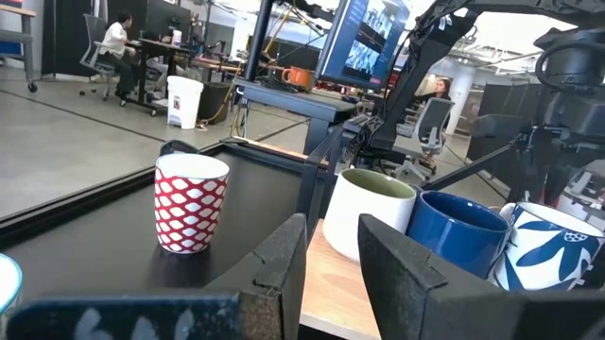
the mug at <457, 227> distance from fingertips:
10.5 inches
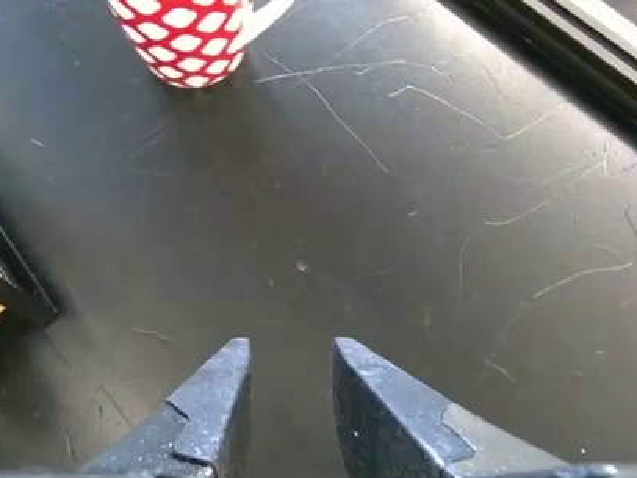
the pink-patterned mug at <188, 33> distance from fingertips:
8.2 inches
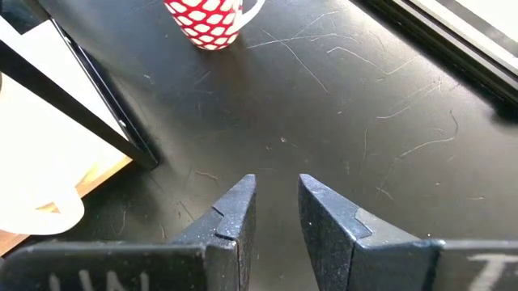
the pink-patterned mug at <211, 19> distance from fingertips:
7.9 inches
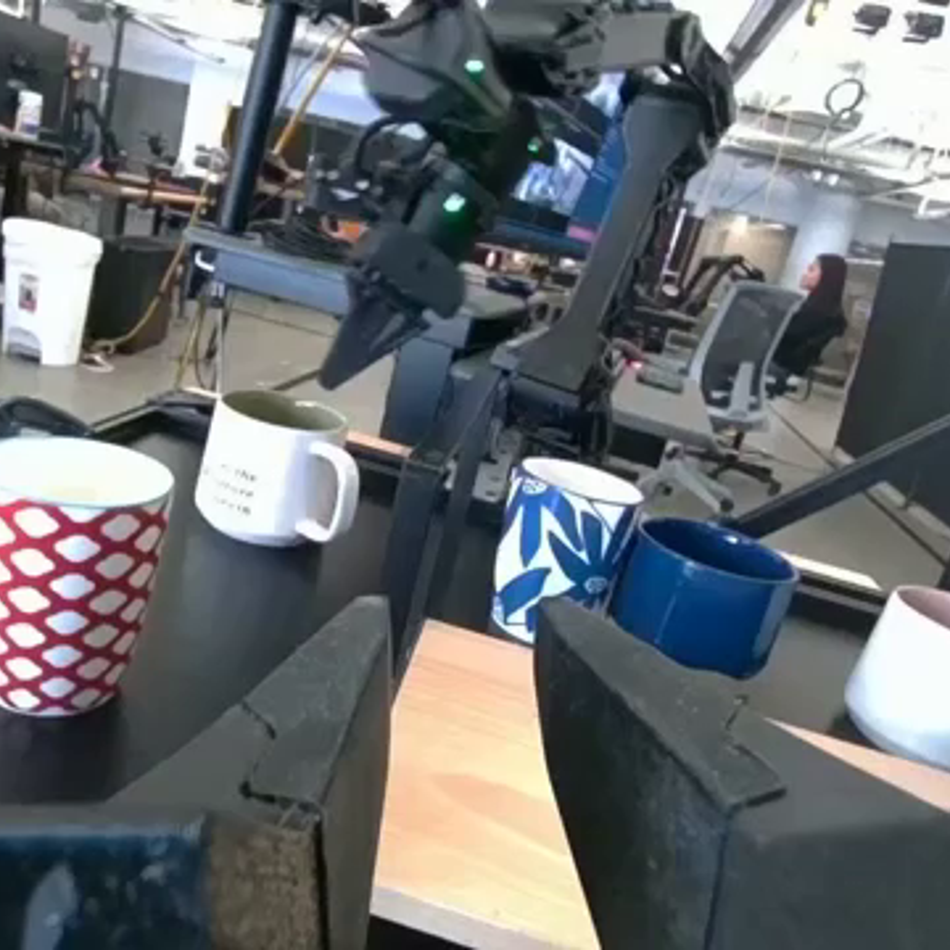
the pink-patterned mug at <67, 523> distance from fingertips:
10.7 inches
